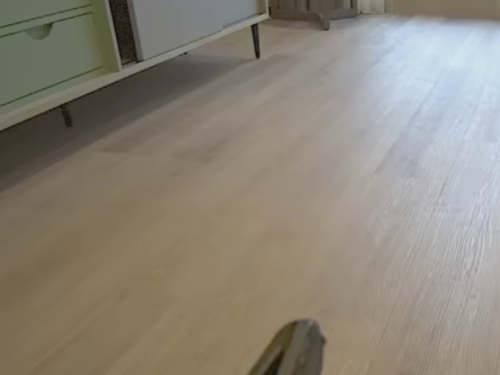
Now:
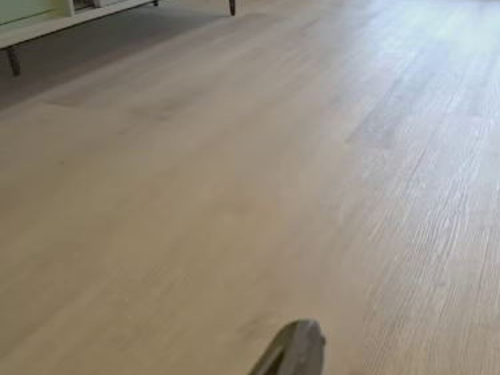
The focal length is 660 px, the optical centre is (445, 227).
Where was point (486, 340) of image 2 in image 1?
out of view
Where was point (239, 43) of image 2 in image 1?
[267, 84]
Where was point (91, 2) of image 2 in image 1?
[135, 56]
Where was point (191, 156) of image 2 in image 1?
[237, 193]
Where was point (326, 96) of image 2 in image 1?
[352, 131]
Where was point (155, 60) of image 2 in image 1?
[192, 105]
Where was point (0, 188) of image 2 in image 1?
[72, 231]
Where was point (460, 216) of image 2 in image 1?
[485, 235]
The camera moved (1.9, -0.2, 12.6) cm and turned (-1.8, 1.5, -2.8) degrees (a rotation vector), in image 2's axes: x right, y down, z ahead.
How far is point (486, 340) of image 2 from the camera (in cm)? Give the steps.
Same point in image 1: out of view, so can't triangulate
Estimated depth ≈ 92.0 cm
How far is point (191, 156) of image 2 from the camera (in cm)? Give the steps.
Same point in image 1: (237, 193)
Lens distortion: small
With the camera's turn undone = (237, 193) rotated by (1.8, -1.5, 2.8) degrees = (220, 161)
Shift in x = 220 − 191 = 29 px
Pixels from centre = 220 − 445 = -225 px
Depth = (focal length × move right − pixels from centre × move ahead) ÷ shift = (660 × 1.9 − (-225) × 12.6) ÷ 29 = (1254 − (-2835)) ÷ 29 = 4089 ÷ 29 = 141.0 cm
